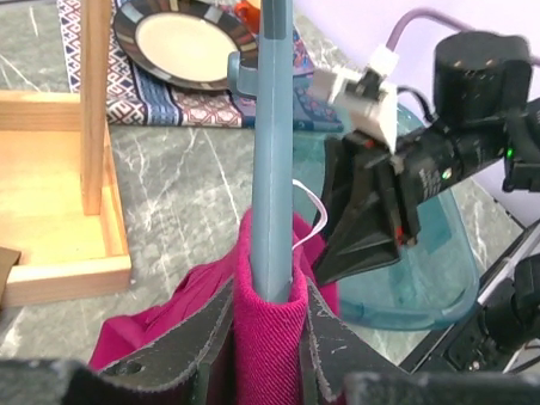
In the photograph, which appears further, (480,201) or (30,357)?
(480,201)

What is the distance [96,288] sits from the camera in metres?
0.47

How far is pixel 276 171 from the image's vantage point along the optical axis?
124mm

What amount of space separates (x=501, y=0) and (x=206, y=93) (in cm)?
47.7

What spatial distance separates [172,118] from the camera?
0.64 m

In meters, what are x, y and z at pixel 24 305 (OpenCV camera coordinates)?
(-0.235, 0.099, 0.451)

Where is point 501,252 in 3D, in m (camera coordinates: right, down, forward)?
(0.369, 0.080, 0.724)

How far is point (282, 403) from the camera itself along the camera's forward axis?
0.10 meters

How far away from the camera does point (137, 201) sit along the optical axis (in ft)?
1.85

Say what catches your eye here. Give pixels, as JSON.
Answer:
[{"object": "blue-grey hanger", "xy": [272, 118]}]

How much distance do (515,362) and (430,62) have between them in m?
0.53

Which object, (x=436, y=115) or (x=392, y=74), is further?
(x=392, y=74)

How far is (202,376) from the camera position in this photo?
0.232ft

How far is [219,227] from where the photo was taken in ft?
1.90

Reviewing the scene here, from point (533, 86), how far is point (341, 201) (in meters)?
0.52

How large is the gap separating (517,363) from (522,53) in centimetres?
43.8

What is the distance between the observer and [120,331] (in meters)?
0.43

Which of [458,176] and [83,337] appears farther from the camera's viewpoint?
[83,337]
